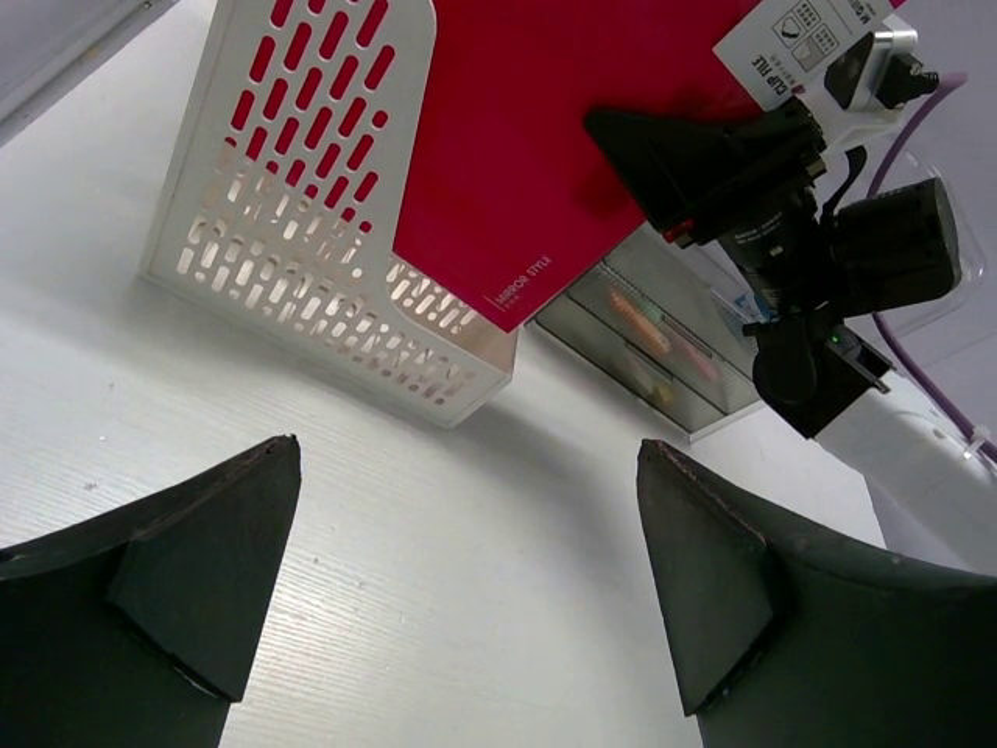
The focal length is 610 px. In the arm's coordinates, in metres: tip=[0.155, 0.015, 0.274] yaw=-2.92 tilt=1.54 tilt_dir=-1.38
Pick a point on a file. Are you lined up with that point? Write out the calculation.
File: at (530, 141)
Spot straight below the gripper: (177, 654)
Error right in the picture ~ 0.064 m
Error up in the picture ~ 0.245 m
Picture right, in the arm's axes = (cos(yaw), sin(yaw)) = (cos(-2.92), sin(-2.92)) = (-0.976, -0.220)
Picture up, in the arm's axes = (-sin(yaw), cos(yaw)) = (0.220, -0.976)
Move = error right * picture right + error up * picture up = 0.064 * (-0.976, -0.220) + 0.245 * (0.220, -0.976) = (-0.009, -0.253) m
Target = tip + move = (0.155, 0.015) + (-0.009, -0.253) = (0.146, -0.238) m
Length of the move = sqrt((-0.009)**2 + (-0.253)**2) = 0.253 m
Lined up (within 0.02 m)? 0.253 >= 0.02, so no
